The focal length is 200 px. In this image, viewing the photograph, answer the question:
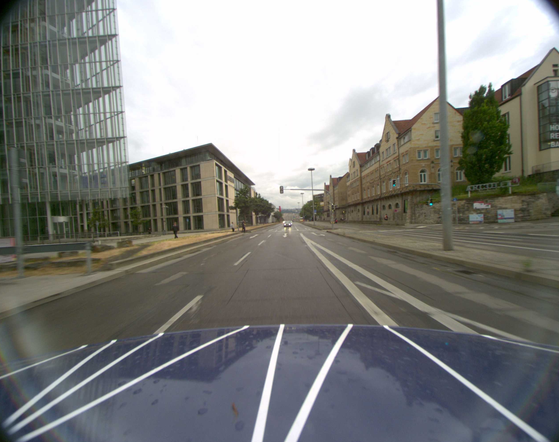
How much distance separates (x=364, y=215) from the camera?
54.9 metres

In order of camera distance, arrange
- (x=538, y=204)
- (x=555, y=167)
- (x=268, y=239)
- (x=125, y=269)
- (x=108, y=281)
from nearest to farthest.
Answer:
(x=108, y=281)
(x=125, y=269)
(x=268, y=239)
(x=538, y=204)
(x=555, y=167)

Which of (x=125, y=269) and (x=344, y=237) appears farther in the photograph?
(x=344, y=237)

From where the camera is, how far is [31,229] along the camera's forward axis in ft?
104

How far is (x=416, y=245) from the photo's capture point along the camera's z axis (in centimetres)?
942

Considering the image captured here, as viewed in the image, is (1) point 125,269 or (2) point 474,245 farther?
(2) point 474,245

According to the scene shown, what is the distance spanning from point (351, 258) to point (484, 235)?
1351cm

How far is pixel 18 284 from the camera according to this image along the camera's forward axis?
5817 mm

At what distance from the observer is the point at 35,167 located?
30811 mm

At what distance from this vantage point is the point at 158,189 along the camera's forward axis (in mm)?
49512

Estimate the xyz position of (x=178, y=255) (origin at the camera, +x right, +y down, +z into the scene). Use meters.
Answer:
(-4.82, 1.66, 9.67)

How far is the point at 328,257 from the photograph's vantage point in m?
8.45

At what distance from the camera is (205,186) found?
43526mm

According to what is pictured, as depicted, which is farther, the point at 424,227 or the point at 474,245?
the point at 424,227

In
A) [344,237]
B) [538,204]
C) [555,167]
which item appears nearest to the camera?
[344,237]

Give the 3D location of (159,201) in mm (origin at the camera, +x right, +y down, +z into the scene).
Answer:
(-29269, -4735, 49628)

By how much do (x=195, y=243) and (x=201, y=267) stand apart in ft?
19.5

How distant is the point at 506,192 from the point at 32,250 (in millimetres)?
35188

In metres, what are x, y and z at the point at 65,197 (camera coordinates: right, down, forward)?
(-35.09, -3.75, 33.67)

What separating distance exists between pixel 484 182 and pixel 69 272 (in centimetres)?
3835

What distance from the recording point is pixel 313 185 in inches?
1690

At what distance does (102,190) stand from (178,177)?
57.0 feet

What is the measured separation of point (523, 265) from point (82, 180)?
164 feet
